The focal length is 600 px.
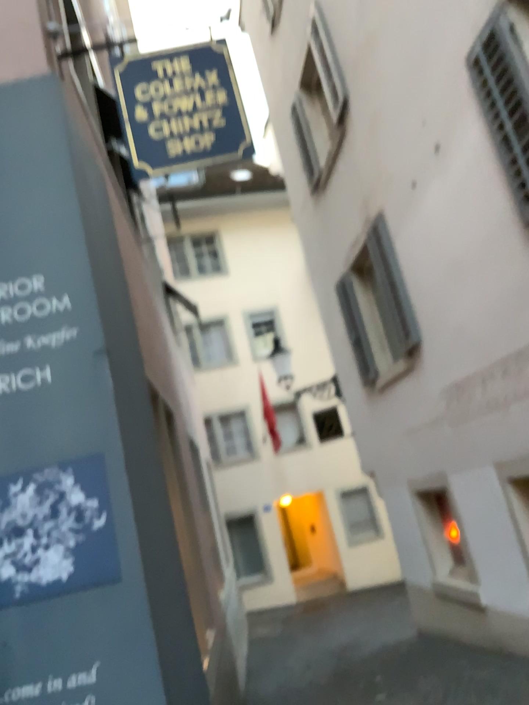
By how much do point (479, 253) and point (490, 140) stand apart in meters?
0.89

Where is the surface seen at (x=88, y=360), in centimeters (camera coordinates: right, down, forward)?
(-76, 7, 258)

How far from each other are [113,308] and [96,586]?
1286mm

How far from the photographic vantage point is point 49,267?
8.95 ft

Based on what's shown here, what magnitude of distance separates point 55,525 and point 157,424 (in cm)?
223

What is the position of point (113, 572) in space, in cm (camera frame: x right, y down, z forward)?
(-59, 89, 234)

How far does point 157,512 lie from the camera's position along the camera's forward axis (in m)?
2.84

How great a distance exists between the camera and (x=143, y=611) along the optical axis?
2.28 meters

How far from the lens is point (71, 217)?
2.81 meters

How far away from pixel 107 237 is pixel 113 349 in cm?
92

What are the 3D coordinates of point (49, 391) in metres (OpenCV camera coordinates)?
(-0.91, 0.20, 2.56)

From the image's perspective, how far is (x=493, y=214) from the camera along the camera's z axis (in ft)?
14.8

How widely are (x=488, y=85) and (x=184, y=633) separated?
13.0 feet

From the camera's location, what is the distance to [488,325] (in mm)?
4879

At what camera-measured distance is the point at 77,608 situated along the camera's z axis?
2.30 meters

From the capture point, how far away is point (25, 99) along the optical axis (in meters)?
2.98

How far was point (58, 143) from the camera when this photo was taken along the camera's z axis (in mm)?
2902
